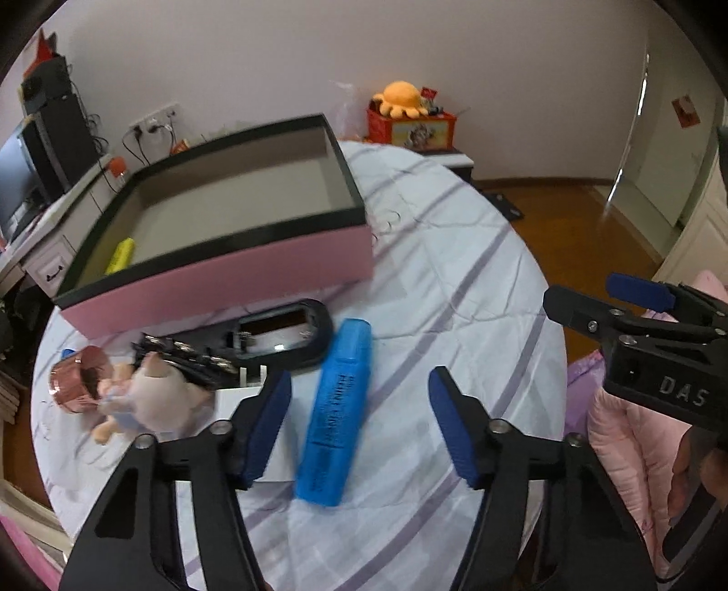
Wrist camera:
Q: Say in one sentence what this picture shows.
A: A black gripper is held over a white, grey-striped tabletop with a pink box and several small items on it.
Q: Camera distance of pixel [361, 75] (metres)?
A: 0.885 m.
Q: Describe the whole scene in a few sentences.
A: Small things are spread over a table with a white, grey-striped surface in an indoor room, including a blue marker-like item, a little figure and an open box with pink sides and a dark rim. An orange octopus toy sits on a red box at the back. Pink bedding and a wooden floor can be seen to the right, and black gripper jaws reach in from the bottom.
Q: In three-dimensional space, how far apart are the point located at [455, 296] and the blue highlighter located at [336, 414] (metres)?
A: 0.109 m.
Q: Range to the plush toy located at [150, 400] (metres)?
A: 0.111 m.
Q: I'd like the distance from the camera to the yellow highlighter located at [121, 255]. [metres]
A: 0.222 m.
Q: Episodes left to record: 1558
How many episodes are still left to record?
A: 1558 episodes
